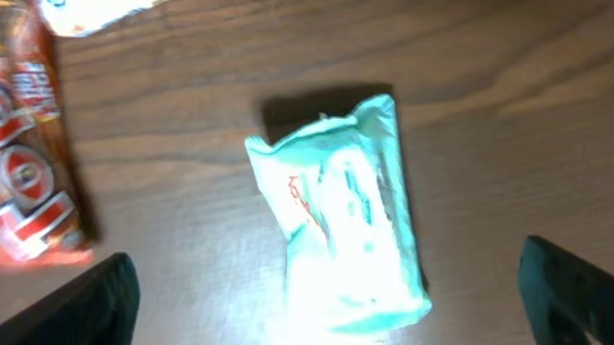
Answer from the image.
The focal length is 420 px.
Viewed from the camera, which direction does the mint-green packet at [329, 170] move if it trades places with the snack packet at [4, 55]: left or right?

Left.

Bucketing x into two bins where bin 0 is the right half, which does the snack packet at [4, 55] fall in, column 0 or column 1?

Column 1.

